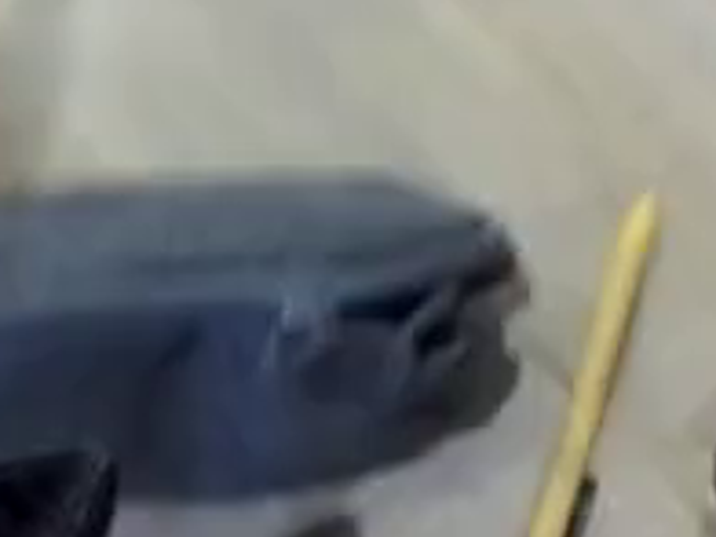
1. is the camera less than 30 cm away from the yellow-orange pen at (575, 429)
No
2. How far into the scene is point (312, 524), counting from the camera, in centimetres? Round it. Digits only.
38
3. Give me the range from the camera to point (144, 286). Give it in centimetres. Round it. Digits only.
30
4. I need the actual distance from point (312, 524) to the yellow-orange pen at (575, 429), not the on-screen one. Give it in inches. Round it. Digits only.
3
